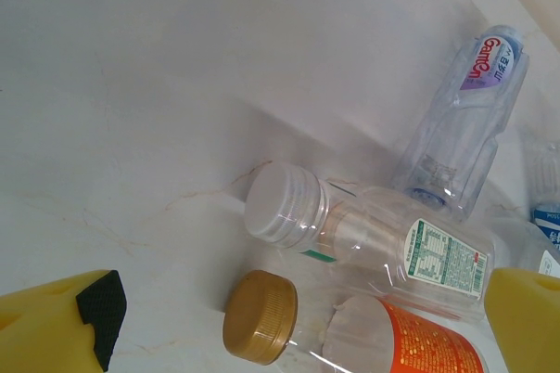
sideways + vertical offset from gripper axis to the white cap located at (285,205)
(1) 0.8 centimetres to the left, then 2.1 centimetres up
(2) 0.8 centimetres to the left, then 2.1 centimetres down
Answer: 2
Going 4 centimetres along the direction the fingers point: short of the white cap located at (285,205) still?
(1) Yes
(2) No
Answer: 1
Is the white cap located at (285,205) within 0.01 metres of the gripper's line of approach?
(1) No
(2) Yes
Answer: 1
